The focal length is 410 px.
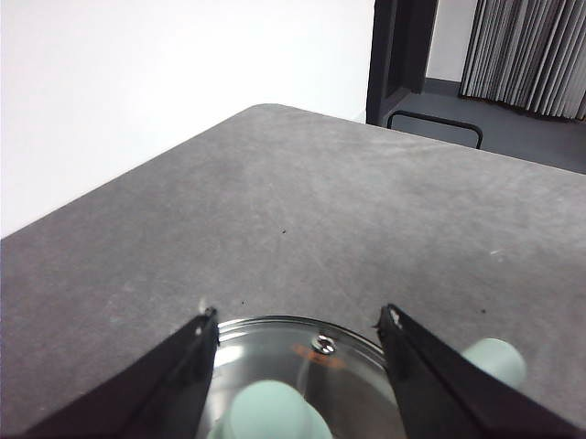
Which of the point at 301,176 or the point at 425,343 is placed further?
the point at 301,176

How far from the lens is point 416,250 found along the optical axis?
0.508 metres

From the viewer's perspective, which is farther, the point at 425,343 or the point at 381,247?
the point at 381,247

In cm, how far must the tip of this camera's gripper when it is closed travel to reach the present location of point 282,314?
30.8

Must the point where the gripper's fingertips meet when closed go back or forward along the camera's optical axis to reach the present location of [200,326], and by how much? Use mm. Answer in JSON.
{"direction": "back", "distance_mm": 18}

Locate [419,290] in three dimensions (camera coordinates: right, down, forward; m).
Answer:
(0.130, 0.077, 0.453)

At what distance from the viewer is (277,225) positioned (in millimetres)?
543

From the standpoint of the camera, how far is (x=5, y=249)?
1.618 feet

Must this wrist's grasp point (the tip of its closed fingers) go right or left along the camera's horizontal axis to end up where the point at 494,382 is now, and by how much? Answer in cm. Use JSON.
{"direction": "right", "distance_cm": 3.6}

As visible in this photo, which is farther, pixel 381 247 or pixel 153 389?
pixel 381 247

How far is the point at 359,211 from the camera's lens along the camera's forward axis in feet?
1.876

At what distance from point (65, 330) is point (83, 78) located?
32.8 centimetres

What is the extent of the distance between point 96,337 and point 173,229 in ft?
0.566

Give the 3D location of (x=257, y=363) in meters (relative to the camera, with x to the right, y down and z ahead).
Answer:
(-0.023, 0.080, 0.231)

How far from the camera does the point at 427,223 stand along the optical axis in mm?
552

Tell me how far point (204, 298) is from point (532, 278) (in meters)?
0.364

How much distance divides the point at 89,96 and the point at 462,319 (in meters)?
0.535

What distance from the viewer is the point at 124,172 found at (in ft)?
2.111

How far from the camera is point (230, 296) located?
17.35 inches

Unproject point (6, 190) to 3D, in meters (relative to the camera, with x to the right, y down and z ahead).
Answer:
(-0.351, -0.035, 0.500)

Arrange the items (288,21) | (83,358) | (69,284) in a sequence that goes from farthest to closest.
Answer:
(288,21), (69,284), (83,358)

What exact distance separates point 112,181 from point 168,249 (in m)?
0.192

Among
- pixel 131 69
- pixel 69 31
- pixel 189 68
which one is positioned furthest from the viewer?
pixel 189 68

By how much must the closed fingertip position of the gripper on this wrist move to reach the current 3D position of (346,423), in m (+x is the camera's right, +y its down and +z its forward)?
(0.024, 0.082, 0.104)

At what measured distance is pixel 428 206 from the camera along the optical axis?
58.4 centimetres

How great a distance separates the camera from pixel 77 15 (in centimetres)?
51.1

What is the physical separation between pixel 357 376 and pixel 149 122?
0.559 meters
